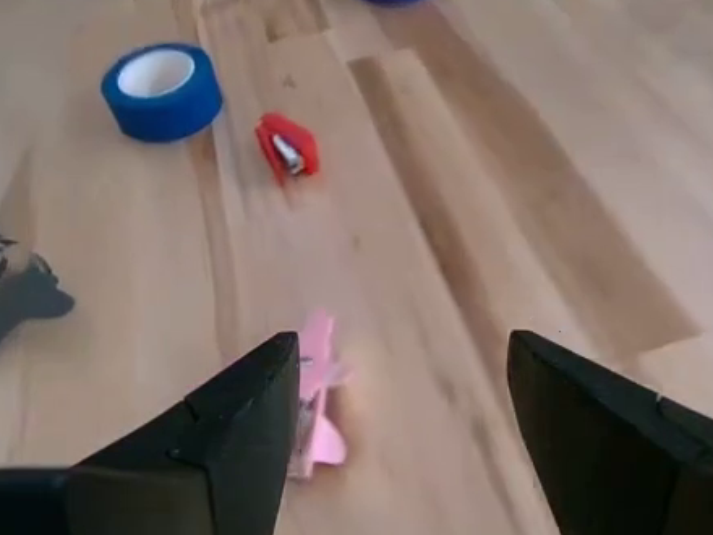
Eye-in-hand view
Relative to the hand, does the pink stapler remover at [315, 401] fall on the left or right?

left

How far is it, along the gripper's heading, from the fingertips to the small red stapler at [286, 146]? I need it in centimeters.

Close to 17.4 cm.

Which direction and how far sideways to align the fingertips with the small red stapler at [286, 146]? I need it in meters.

I'd say 0.049 m left.

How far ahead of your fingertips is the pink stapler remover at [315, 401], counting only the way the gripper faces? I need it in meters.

Around 0.067 m to go.

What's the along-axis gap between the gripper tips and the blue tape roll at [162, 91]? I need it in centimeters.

About 21.4 cm.

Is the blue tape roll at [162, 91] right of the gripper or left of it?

The blue tape roll at [162, 91]? left.

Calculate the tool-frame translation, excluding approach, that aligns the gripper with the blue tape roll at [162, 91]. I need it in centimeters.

The alignment correction needed for the blue tape roll at [162, 91] in the gripper's frame is 12.3 cm left and 4.3 cm up.

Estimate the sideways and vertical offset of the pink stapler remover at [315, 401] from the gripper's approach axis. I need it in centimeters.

It's 2.7 cm left and 6.1 cm down in the gripper's frame.

